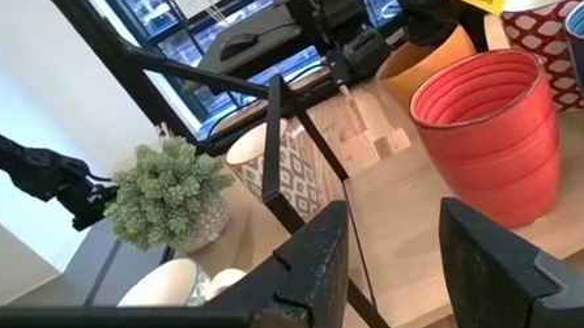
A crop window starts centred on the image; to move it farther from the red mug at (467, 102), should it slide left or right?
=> Left
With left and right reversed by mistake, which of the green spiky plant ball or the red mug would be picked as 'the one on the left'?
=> The red mug
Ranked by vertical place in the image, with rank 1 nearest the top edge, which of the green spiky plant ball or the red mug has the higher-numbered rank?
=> The green spiky plant ball
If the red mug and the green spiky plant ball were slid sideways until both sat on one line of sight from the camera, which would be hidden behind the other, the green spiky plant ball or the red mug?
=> The green spiky plant ball
